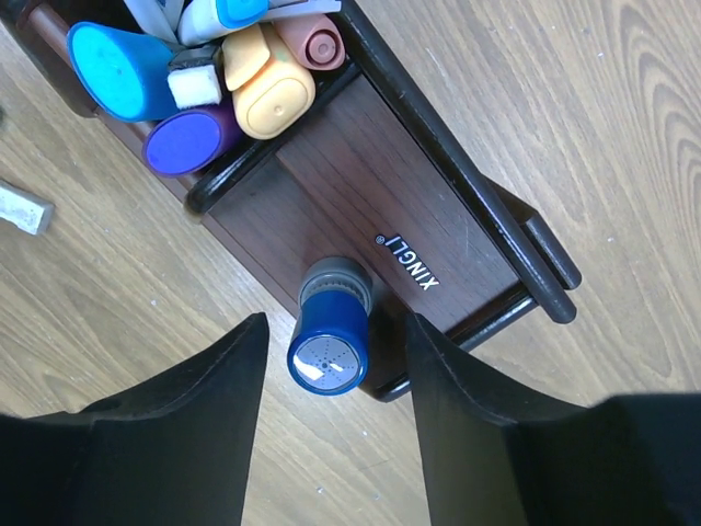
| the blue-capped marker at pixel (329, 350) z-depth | 5 in |
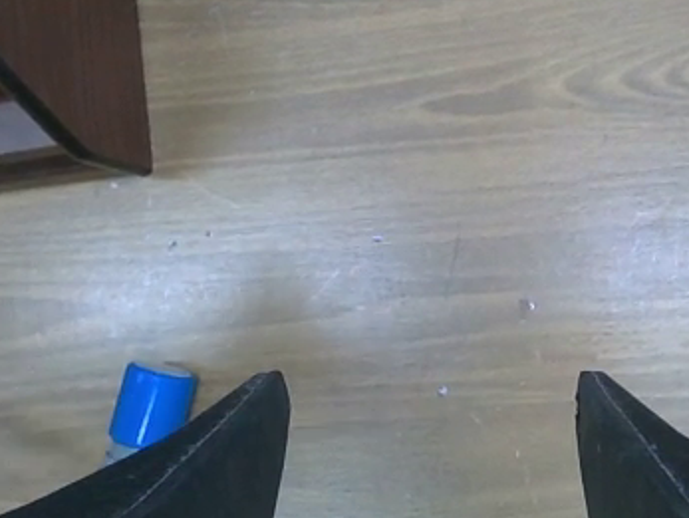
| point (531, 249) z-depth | 12 in |
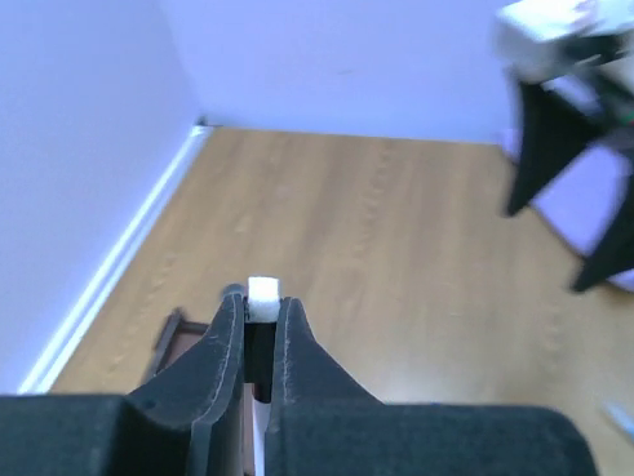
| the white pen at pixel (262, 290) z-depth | 5 in |
